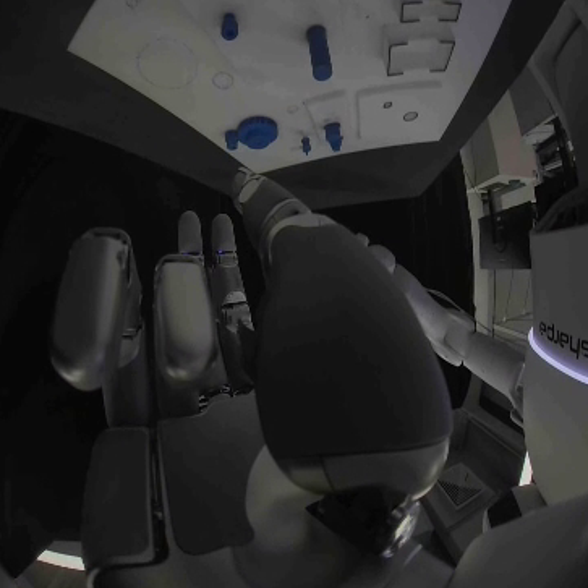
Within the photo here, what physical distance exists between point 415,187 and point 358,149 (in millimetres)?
364

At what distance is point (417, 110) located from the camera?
240 millimetres

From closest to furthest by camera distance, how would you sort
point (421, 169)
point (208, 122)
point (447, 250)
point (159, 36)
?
1. point (159, 36)
2. point (208, 122)
3. point (421, 169)
4. point (447, 250)

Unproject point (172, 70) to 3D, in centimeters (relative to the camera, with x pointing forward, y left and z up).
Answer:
(14.6, 11.7, 17.7)

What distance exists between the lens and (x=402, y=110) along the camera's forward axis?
0.242m

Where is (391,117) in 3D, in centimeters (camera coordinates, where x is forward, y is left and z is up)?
(25.8, -14.7, 19.9)

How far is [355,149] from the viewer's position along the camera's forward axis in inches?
14.32

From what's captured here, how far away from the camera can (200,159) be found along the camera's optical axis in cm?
33.9

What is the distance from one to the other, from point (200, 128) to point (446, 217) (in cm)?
155.4

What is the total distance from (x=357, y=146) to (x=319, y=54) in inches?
10.06

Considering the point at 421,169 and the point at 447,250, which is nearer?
the point at 421,169

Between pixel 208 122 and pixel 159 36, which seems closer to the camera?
pixel 159 36

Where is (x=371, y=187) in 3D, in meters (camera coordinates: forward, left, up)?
(0.595, -0.236, 0.248)

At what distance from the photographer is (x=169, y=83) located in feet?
0.526

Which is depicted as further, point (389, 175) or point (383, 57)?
point (389, 175)

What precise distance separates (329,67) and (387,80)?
0.125 meters

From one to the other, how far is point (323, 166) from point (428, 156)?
0.241 metres

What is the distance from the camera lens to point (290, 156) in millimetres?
378

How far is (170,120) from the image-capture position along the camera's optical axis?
0.221 meters

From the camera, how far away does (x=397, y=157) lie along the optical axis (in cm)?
40.6

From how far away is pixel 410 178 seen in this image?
1.758 feet

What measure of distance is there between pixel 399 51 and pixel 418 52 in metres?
0.022

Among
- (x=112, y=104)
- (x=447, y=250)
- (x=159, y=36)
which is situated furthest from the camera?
(x=447, y=250)
